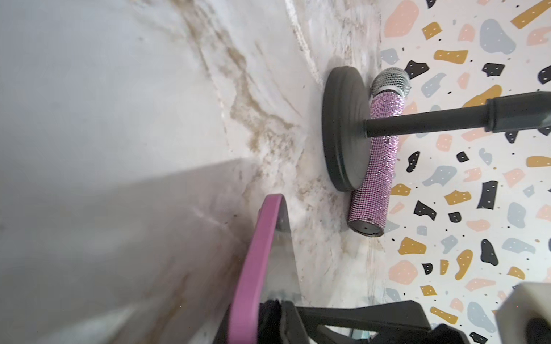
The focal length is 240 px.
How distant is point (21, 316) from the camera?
5.1cm

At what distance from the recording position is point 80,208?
2.40 inches

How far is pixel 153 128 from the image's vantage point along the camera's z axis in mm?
78

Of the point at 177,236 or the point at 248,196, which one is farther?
the point at 248,196

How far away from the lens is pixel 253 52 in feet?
0.41

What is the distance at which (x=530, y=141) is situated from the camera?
439mm

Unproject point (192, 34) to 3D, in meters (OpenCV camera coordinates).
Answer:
(-0.032, -0.049, 0.093)

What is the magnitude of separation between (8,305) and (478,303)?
70.1cm

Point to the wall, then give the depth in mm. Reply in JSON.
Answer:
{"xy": [485, 213], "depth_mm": 485}

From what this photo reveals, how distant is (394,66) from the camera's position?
505mm

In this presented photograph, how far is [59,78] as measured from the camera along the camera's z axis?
0.06 m

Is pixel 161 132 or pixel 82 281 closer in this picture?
pixel 82 281

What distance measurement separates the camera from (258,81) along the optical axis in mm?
130

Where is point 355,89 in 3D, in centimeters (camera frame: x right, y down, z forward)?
(7.2, -7.0, 23.0)

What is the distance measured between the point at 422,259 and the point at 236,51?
0.60 m

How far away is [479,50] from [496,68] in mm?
40

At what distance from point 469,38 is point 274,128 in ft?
1.61

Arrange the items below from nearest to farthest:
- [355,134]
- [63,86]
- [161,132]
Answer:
[63,86], [161,132], [355,134]
